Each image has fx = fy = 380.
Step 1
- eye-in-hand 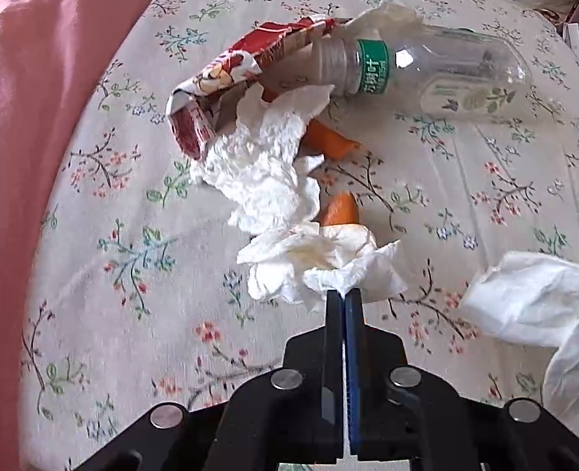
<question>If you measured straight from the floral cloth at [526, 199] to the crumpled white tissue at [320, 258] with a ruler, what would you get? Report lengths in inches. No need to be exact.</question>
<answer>7 in.</answer>
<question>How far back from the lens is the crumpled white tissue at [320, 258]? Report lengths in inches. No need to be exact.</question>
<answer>5 in.</answer>
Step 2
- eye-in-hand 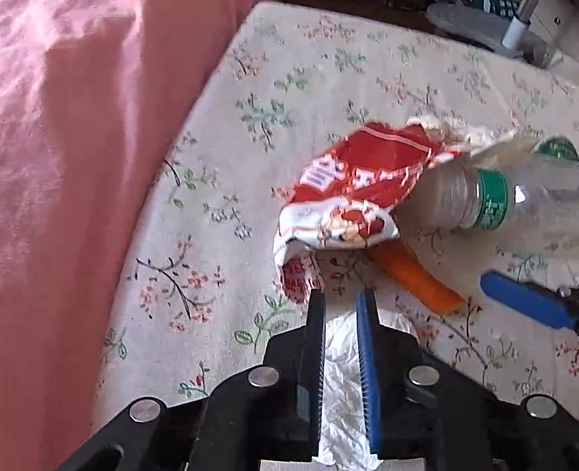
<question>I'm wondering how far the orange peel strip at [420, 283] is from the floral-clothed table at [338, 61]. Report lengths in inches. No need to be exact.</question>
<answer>8 in.</answer>
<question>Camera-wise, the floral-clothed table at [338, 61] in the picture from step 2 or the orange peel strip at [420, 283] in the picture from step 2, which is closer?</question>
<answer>The orange peel strip.</answer>
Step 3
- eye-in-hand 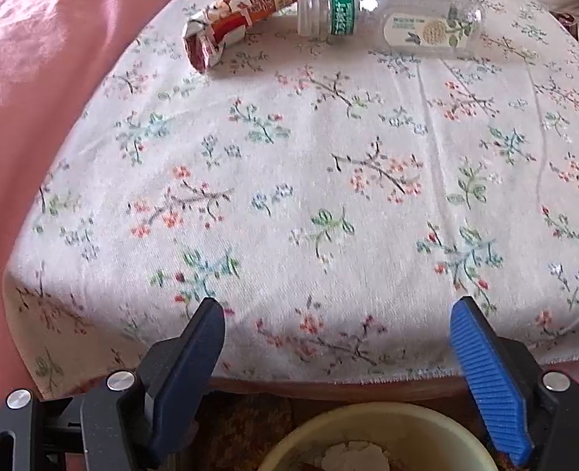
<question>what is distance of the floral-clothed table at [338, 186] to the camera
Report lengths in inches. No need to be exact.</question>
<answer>8 in.</answer>
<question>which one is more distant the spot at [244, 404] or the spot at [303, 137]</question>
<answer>The spot at [244, 404].</answer>
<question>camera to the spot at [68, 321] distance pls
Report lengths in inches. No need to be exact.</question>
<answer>8 in.</answer>
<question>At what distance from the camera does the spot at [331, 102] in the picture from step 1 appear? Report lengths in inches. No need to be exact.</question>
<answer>10 in.</answer>
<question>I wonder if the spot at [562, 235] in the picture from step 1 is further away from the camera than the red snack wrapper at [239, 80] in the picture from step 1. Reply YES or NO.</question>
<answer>YES.</answer>
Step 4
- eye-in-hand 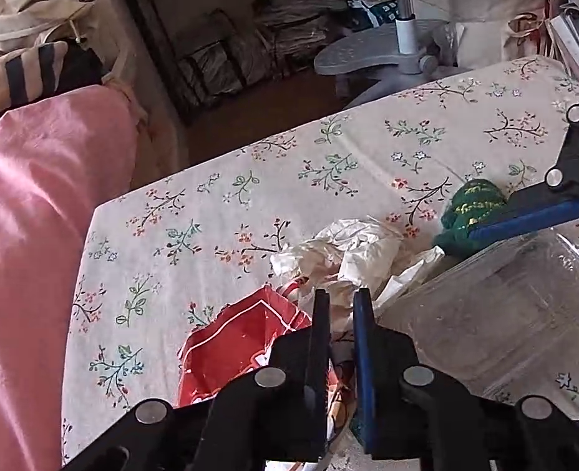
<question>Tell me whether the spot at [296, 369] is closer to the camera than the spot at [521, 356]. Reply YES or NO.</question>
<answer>YES.</answer>
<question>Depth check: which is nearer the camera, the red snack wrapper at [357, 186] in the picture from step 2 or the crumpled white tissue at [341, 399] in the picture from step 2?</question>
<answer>The crumpled white tissue.</answer>
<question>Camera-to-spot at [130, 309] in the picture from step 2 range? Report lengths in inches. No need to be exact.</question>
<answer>8 in.</answer>
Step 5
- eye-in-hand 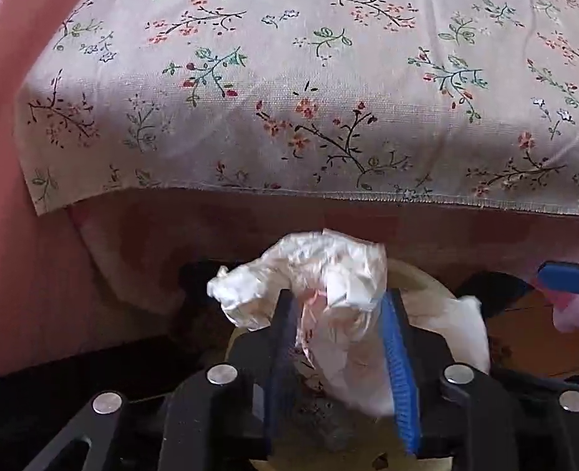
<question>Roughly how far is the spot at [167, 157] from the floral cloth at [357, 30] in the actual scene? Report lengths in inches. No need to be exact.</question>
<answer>5 in.</answer>
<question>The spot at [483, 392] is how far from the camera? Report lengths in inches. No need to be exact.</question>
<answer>3 in.</answer>
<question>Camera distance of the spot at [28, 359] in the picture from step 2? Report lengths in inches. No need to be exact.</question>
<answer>6 in.</answer>
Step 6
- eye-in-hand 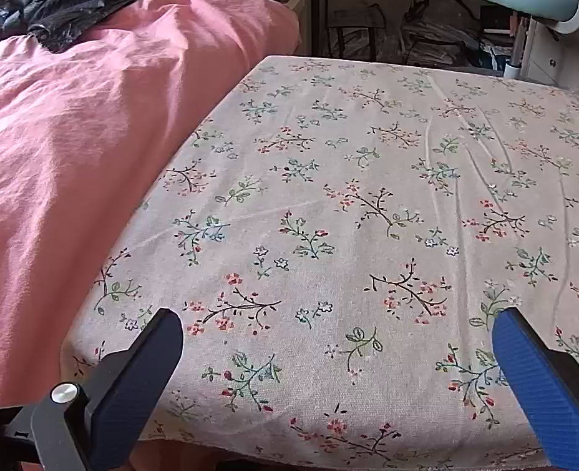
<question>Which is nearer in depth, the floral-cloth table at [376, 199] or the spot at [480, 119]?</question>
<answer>The floral-cloth table at [376, 199].</answer>
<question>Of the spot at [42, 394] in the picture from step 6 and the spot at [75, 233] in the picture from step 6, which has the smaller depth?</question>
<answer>The spot at [42, 394] in the picture from step 6.</answer>
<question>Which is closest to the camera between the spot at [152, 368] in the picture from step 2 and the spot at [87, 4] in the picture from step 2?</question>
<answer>The spot at [152, 368] in the picture from step 2.</answer>
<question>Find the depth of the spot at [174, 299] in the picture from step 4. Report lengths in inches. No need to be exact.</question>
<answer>10 in.</answer>
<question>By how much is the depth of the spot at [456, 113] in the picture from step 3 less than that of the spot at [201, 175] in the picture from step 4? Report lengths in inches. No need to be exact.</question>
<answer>3 in.</answer>
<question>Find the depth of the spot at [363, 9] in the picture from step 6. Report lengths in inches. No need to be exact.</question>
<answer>59 in.</answer>
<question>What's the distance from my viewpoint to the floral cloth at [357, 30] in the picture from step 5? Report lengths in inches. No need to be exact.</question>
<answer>8 in.</answer>
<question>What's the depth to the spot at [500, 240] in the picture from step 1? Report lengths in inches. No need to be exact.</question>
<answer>8 in.</answer>
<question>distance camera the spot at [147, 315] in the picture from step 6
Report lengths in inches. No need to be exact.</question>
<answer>9 in.</answer>
